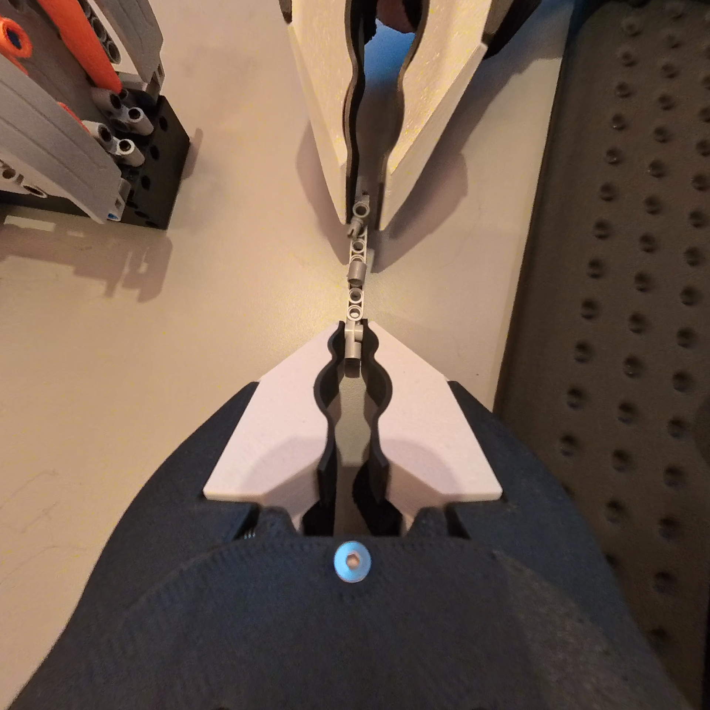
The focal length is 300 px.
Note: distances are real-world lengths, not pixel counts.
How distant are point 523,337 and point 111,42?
0.229 meters

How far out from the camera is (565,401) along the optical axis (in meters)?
0.135

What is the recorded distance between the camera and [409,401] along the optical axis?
0.087 meters

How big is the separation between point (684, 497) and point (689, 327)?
78 mm

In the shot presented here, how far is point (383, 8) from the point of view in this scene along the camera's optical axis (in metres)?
0.132

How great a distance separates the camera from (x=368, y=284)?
160 millimetres

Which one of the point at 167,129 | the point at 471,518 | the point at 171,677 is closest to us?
the point at 171,677

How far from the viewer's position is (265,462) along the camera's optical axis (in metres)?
0.070

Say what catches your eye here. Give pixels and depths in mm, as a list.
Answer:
- studded black mat [634,307]: 143 mm
- thin grey beam assembly [355,284]: 136 mm
- beige table [192,345]: 150 mm

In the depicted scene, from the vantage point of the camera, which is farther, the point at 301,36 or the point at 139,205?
the point at 139,205

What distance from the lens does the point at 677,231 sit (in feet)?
0.493

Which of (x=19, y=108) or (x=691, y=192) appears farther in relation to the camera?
(x=691, y=192)

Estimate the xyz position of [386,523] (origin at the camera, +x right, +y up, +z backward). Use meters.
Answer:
(0.015, -0.079, -0.140)

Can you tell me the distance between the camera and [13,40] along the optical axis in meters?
0.085

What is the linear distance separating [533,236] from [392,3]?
12.3 centimetres

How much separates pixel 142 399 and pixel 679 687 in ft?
0.843

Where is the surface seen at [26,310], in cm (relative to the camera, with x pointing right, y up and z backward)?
(-16.3, 2.2, -14.8)

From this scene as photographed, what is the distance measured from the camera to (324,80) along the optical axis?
0.341 feet
